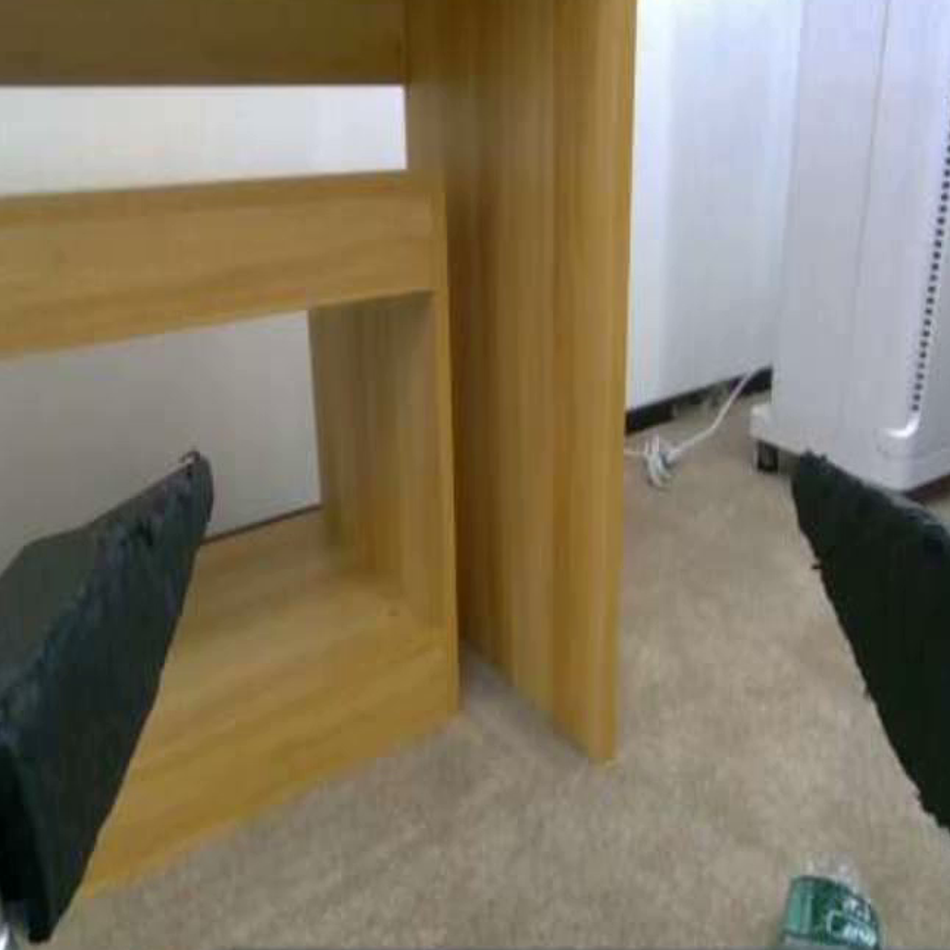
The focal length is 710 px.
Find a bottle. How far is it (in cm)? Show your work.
Location: (831, 913)
Opposite edges: (786, 903), (874, 908)
Apparent span = sqrt((874 - 786)**2 + (908 - 903)**2) = 88 px
Real span ~ 6.6 cm
Distance = focal length * real span / apparent span = 710 * 6.6 / 88 = 53.2 cm
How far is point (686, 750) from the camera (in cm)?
77.6
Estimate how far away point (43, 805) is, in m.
0.073
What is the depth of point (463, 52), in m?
0.747
